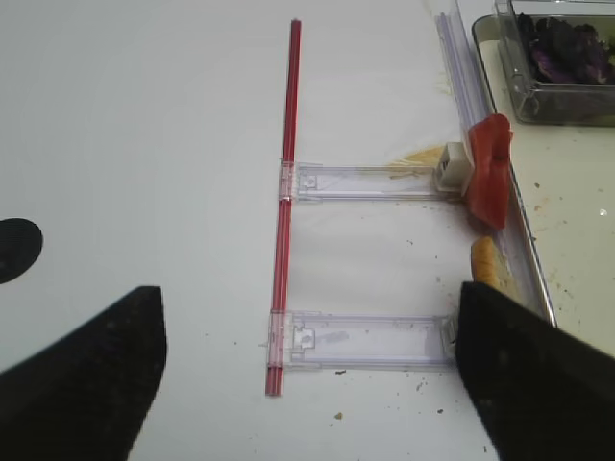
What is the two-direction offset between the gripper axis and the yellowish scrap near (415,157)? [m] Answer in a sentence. The gripper should go 0.098 m right and 0.041 m down.
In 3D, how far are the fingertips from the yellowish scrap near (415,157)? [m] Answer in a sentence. That's about 0.322 m.
